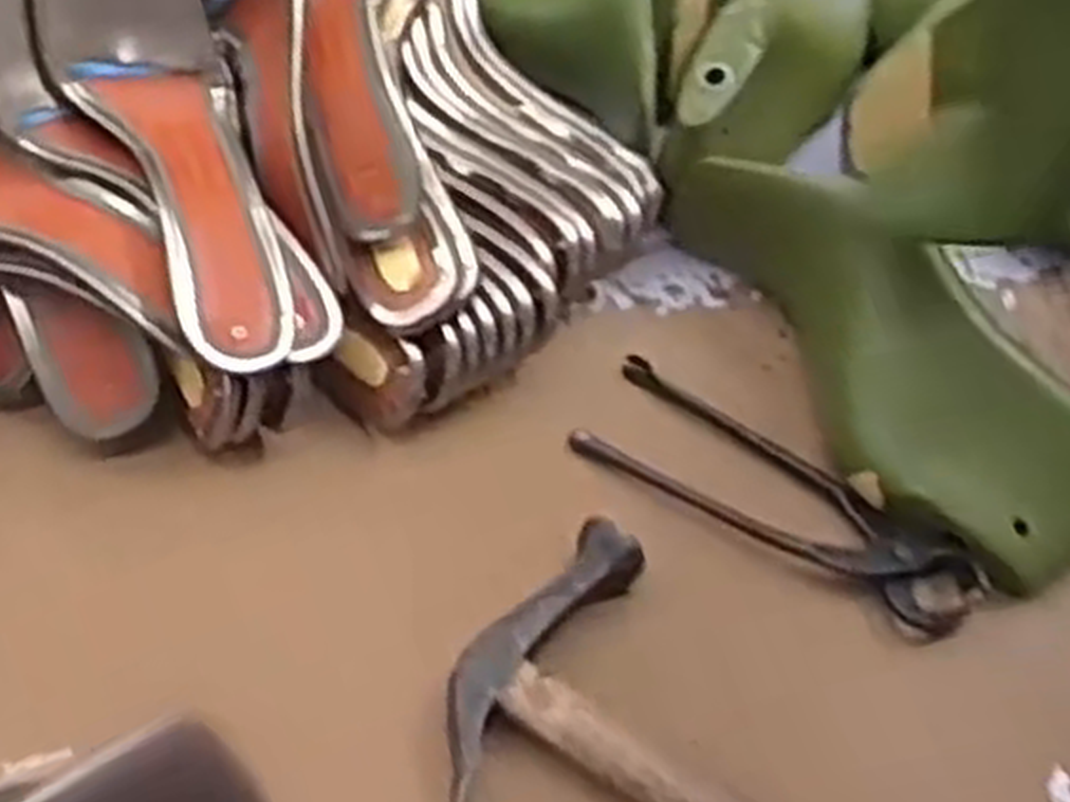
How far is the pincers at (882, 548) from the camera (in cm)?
58.0
